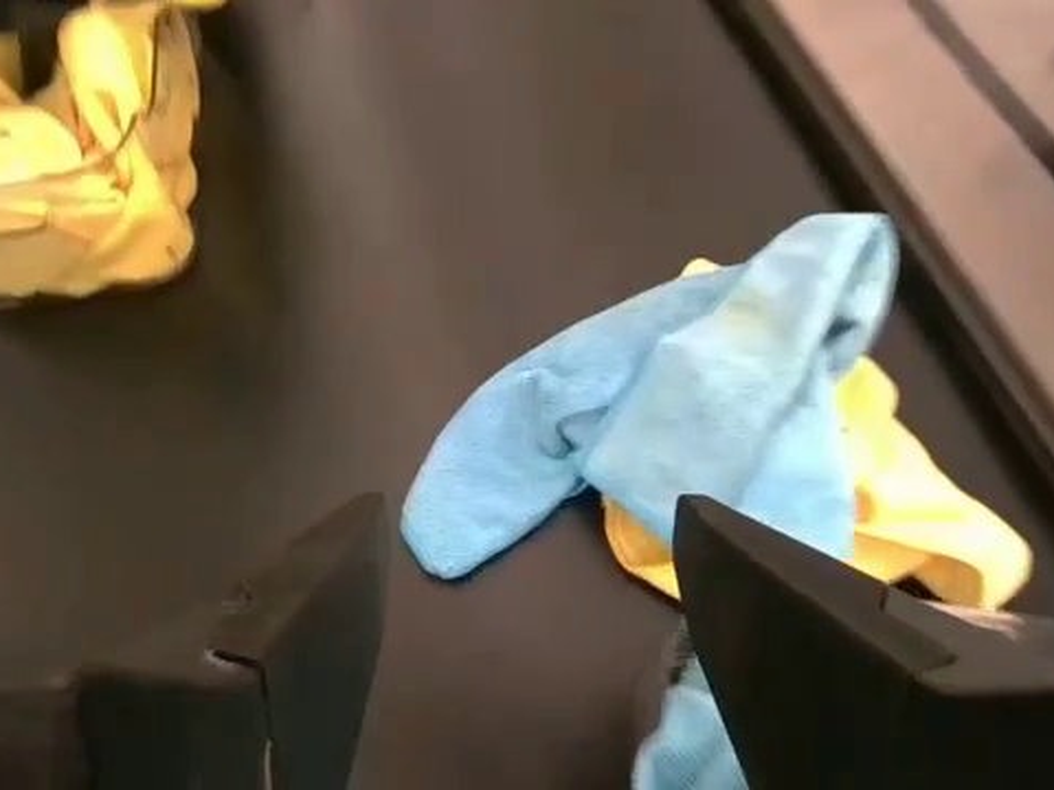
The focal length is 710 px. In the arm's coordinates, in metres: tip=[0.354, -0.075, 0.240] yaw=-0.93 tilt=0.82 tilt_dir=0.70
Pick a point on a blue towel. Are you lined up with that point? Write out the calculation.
Blue towel: pixel (688, 418)
Where the gripper would land if lowered vertically: (528, 674)
Offset right in the image ≈ 0.072 m
Offset up in the image ≈ 0.098 m
Image right, in the arm's axes = (cos(yaw), sin(yaw)) = (cos(-0.93), sin(-0.93)) = (0.598, -0.802)
Image up, in the arm's axes = (-sin(yaw), cos(yaw)) = (0.802, 0.598)
Move = offset right × image right + offset up × image up = 0.072 × (0.598, -0.802) + 0.098 × (0.802, 0.598) = (0.122, 0.001) m
Goal = tip + move = (0.354, -0.075) + (0.122, 0.001) = (0.476, -0.074) m
Distance to move = √(0.122² + 0.001²) = 0.122 m
Lined up (within 0.02 m)? 0.122 ≥ 0.02, so no
